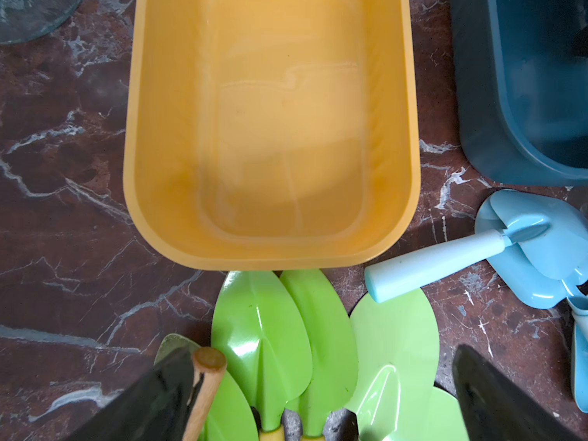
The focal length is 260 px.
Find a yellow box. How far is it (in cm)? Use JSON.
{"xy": [272, 149], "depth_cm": 21.2}
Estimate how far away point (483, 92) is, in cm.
19.1
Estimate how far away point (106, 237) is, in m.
0.196
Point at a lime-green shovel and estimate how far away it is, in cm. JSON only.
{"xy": [231, 424], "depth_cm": 17.6}
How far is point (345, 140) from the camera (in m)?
0.217
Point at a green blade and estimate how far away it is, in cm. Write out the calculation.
Location: (259, 335)
Endpoints: (225, 279), (297, 396)
Apparent span = √((297 − 225)² + (396 − 279)²) = 137 px
Physical span ≈ 9.3 cm
Depth = focal length × physical span / apparent span = 260 × 9.3 / 137 = 17.6 cm
